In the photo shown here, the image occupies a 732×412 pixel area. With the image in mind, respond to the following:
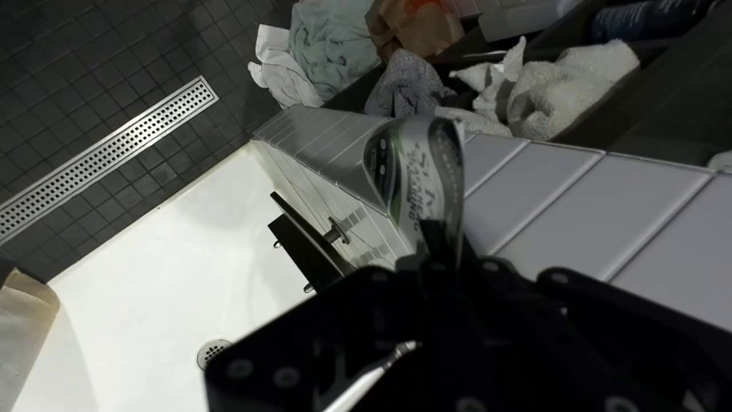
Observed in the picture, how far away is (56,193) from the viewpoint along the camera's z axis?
102.4 centimetres

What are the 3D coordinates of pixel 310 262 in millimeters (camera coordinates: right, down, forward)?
(-78, 79, 585)

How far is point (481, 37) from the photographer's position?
3.106 ft

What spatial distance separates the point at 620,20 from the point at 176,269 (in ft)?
3.871

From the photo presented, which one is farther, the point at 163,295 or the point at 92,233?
the point at 163,295

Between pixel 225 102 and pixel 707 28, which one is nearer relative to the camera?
pixel 707 28

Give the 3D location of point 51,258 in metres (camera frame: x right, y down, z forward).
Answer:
(-0.791, 0.132, 1.053)

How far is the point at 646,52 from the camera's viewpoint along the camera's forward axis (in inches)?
19.31

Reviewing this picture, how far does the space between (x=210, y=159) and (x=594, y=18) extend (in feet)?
3.136

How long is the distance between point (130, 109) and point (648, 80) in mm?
1088

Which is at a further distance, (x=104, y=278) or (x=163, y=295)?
(x=163, y=295)

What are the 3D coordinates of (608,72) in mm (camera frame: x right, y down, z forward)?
(289, -159, 500)

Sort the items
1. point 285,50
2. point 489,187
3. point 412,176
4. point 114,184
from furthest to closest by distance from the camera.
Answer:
1. point 285,50
2. point 114,184
3. point 489,187
4. point 412,176

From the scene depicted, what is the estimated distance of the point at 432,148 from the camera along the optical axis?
148 mm

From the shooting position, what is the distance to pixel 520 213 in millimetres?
324

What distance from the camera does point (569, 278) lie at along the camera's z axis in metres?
0.119

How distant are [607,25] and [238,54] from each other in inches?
34.56

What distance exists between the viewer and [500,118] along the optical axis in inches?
21.74

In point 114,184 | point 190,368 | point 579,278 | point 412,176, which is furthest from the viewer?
point 190,368

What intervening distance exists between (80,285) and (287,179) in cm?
60.4

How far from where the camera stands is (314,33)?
1146 mm

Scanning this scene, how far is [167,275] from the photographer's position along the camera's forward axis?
3.904 feet

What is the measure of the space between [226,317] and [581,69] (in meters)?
1.175
